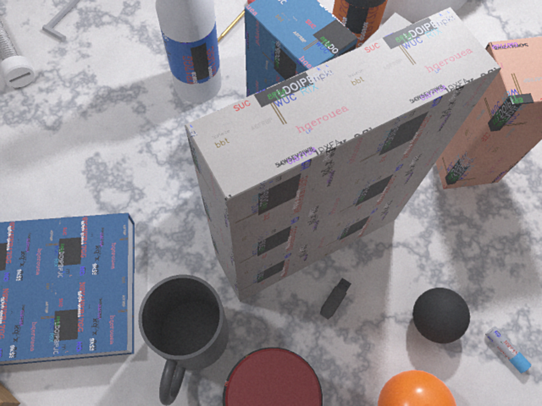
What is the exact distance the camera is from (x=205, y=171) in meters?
0.34

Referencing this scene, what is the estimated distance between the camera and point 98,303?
0.54 meters

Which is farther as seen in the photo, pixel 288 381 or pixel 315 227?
pixel 315 227

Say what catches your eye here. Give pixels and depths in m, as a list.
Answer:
- mug [183,328]: 0.556 m
- box [333,148]: 0.322 m

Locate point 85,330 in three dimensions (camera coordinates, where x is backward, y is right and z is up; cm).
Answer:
(-52.5, -18.3, -12.5)

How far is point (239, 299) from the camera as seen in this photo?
0.56 metres

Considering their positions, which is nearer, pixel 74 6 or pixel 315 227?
pixel 315 227

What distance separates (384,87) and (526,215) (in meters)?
0.37

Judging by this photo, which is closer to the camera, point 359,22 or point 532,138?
point 532,138

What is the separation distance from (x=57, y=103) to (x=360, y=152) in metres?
0.46

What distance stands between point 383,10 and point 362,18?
2.8 cm

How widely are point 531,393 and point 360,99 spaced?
1.297ft

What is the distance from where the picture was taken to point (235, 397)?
1.350 feet

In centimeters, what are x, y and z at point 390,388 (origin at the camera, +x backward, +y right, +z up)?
(-49.6, 11.2, -17.3)

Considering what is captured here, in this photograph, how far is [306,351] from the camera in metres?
0.56

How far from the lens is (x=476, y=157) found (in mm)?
555

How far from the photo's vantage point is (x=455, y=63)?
348 mm

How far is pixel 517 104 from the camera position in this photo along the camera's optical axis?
18.14 inches
